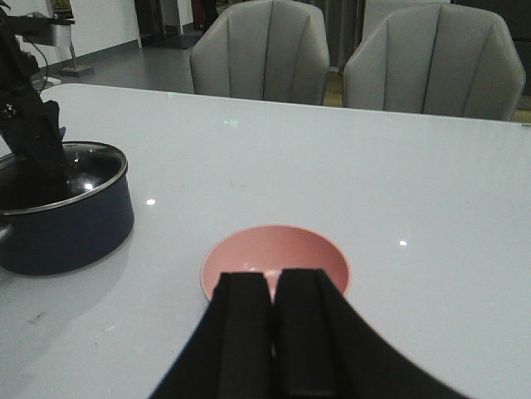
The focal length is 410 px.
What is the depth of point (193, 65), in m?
1.382
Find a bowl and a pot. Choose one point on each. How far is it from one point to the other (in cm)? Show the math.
Bowl: at (270, 248), depth ≈ 42.2 cm
Pot: at (61, 224), depth ≈ 41.0 cm
Difference in the image plane ≈ 21.0 cm
Depth difference = 42.2 - 41.0 = 1.2 cm
Total distance = √(difference in the image plane² + depth difference²) = √(21.0² + 1.2²) = 21.0 cm
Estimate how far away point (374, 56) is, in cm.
120.3
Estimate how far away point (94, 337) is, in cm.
37.6
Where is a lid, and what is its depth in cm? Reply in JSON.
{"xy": [96, 164], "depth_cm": 50.3}
